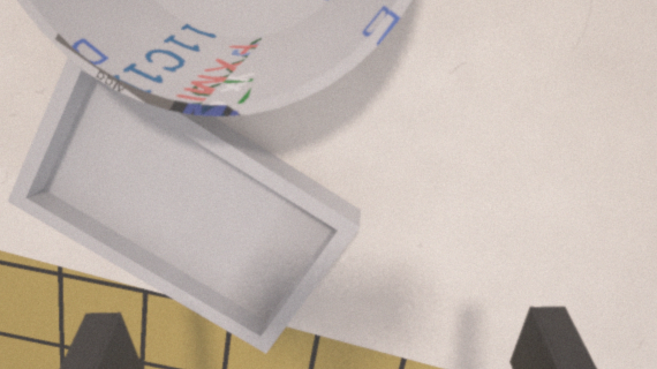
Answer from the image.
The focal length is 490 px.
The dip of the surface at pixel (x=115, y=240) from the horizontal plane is 89°.
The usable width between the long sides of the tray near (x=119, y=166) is 2.0 in.
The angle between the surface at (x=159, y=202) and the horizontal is 0°.
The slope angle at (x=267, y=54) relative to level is 64°.
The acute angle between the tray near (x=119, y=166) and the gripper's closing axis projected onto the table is 33°.
